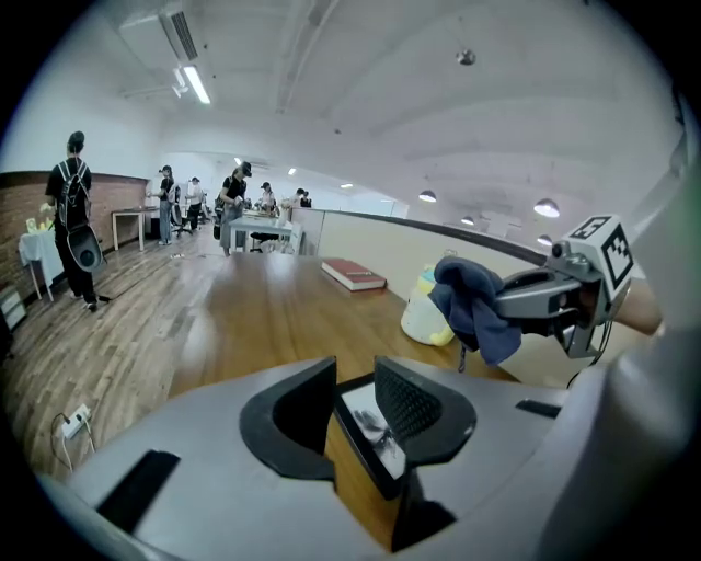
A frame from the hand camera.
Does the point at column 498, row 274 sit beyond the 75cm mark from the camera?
no
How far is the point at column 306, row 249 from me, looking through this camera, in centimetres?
about 172.3cm
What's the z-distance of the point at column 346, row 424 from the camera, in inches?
about 6.2in
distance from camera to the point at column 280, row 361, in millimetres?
about 235mm
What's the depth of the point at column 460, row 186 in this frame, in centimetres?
about 431.8cm
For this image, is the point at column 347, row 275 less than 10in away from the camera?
no
